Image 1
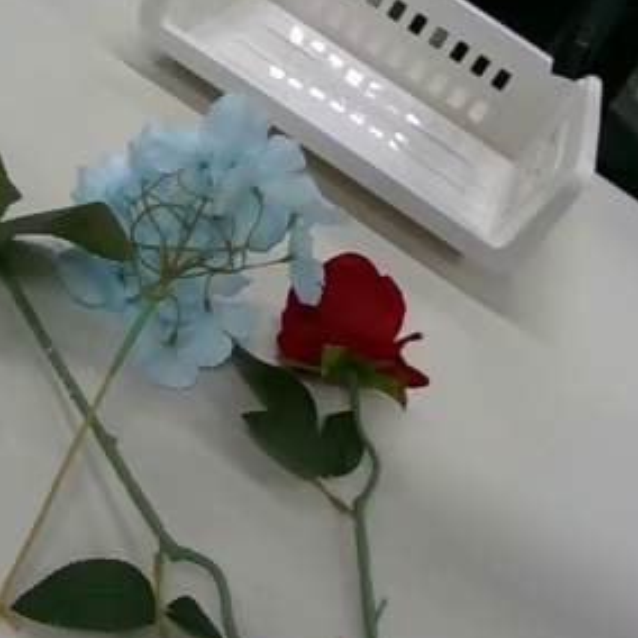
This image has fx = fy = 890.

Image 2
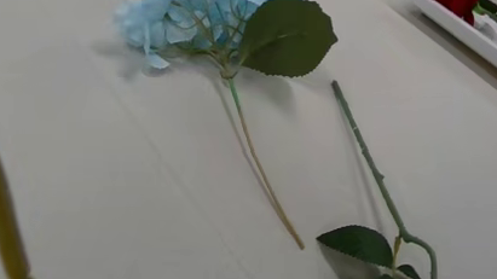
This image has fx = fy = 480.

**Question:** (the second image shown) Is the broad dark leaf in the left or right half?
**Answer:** right

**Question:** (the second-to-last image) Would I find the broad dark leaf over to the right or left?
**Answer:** left

